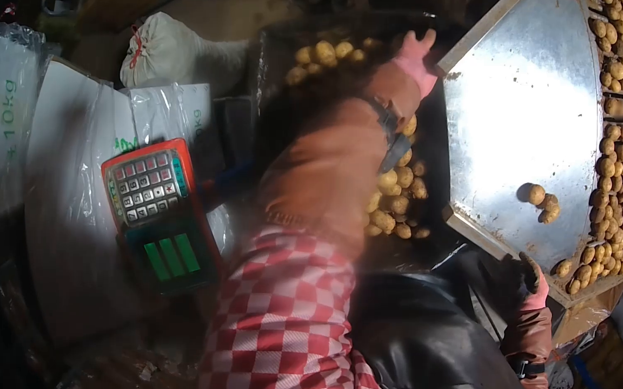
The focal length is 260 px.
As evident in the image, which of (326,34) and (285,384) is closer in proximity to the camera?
(285,384)

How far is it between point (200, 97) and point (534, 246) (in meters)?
0.90

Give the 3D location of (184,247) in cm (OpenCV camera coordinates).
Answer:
(-20.8, 8.8, 37.2)

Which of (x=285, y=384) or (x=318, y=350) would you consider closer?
(x=285, y=384)

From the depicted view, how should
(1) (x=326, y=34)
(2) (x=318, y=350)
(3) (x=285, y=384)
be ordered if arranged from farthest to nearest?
1. (1) (x=326, y=34)
2. (2) (x=318, y=350)
3. (3) (x=285, y=384)

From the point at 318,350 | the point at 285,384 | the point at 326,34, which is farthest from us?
the point at 326,34

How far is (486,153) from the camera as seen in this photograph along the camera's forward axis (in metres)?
0.39

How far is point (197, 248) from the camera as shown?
386mm

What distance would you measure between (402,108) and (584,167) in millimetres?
498

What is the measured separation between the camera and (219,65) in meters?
0.96

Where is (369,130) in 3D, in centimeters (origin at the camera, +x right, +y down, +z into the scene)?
(6.3, -7.0, 27.2)

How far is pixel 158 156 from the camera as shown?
332mm

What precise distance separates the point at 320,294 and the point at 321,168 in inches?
4.06

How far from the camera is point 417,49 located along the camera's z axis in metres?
0.34

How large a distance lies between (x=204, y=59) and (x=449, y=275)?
3.663 feet

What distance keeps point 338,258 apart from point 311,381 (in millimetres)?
101

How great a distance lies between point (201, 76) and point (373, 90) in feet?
2.70

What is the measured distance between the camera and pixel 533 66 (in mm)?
306

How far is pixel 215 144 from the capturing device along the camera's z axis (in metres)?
0.64

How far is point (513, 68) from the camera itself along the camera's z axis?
0.32 meters

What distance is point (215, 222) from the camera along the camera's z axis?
58.4 cm

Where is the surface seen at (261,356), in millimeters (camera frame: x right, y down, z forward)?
(-32, 94, 125)
